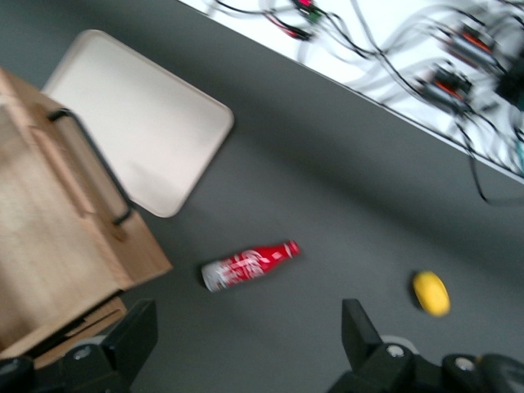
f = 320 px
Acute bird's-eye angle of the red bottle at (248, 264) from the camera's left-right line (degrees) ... 20°
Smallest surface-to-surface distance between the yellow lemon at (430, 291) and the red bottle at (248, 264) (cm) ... 23 cm
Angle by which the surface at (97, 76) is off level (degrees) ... 0°
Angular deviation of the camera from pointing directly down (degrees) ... 4°
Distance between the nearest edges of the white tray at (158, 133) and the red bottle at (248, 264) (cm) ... 13 cm
